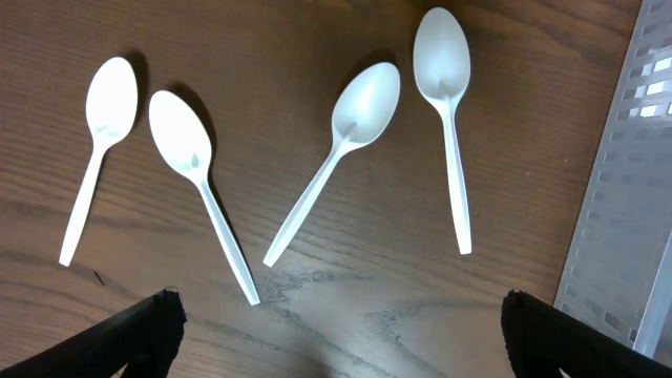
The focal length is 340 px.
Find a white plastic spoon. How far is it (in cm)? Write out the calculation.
Pixel: (364, 106)
Edge pixels: (263, 260), (393, 66)
Span in pixels = sqrt((393 - 263)^2 + (260 - 66)^2) = 234 px
Physical span ≈ 16.6 cm
Depth = focal length * physical span / span in pixels = 340 * 16.6 / 234 = 24.1 cm
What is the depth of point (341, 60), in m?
0.237
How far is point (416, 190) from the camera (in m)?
0.246
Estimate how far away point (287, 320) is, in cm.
26.3
